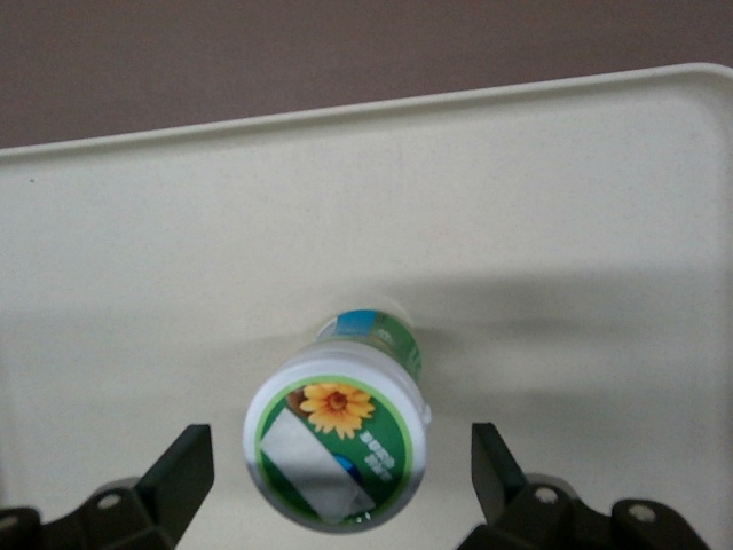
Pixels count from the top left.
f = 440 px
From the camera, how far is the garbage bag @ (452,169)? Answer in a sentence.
I can't tell, because I don't see any garbage bag.
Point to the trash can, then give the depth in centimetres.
I can't see the trash can here.
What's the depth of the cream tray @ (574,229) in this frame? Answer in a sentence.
Measured from the camera, the cream tray @ (574,229) is 19 cm away.
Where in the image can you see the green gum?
(340,445)
